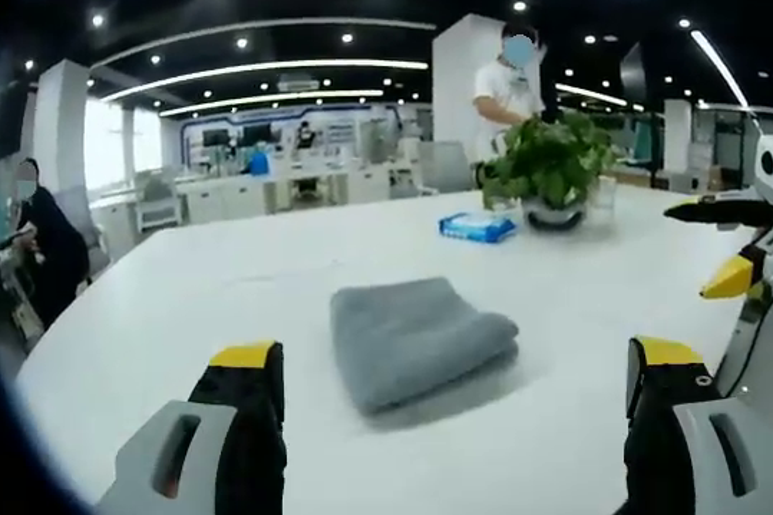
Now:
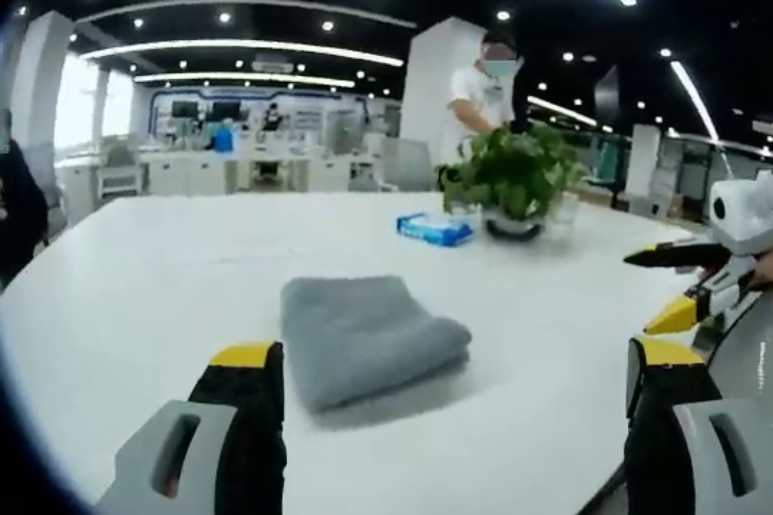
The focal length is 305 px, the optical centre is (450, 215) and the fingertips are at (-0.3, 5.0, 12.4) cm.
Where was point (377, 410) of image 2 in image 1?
[428, 410]
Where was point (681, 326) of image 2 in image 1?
[736, 290]
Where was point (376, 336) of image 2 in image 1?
[422, 336]
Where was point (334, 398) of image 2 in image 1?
[383, 399]
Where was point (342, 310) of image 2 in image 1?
[387, 314]
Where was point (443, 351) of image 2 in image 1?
[490, 346]
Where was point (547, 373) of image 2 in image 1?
[594, 361]
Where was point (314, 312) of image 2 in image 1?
[360, 318]
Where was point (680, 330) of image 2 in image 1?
[733, 295]
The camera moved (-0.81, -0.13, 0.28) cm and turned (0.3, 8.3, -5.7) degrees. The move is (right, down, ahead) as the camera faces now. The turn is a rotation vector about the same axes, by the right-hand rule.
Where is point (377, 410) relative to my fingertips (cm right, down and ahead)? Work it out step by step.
In image 1: (428, 410)
Lens distortion: too large to triangulate
Estimated depth ≈ 22.2 cm
Right of the camera ≈ -6.4 cm
Down from the camera ≈ 17.2 cm
From the fingertips = (right, down, depth) - fingertips = (-6.4, 17.2, 22.2) - (-0.3, 5.0, 12.4) = (-6.1, 12.2, 9.8) cm
Would the fingertips close on that exact spot? no
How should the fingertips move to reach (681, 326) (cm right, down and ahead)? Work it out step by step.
In image 1: (736, 290)
Lens distortion: too large to triangulate
Estimated depth ≈ 19.9 cm
Right of the camera ≈ 20.6 cm
Down from the camera ≈ 9.9 cm
From the fingertips = (right, down, depth) - fingertips = (20.6, 9.9, 19.9) - (-0.3, 5.0, 12.4) = (20.9, 4.9, 7.5) cm
Would the fingertips close on that exact spot? no
